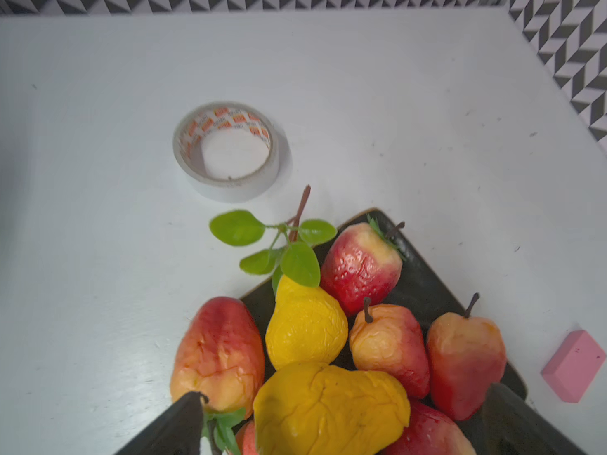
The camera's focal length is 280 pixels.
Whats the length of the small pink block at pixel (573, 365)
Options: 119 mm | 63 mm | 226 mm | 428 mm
63 mm
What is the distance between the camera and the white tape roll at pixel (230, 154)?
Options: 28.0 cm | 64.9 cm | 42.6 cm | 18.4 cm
28.0 cm
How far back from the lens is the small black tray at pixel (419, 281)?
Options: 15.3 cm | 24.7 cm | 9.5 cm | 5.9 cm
24.7 cm
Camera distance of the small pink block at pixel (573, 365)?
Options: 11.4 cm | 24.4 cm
24.4 cm
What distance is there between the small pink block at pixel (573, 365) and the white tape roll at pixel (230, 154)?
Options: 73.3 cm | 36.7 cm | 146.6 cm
36.7 cm
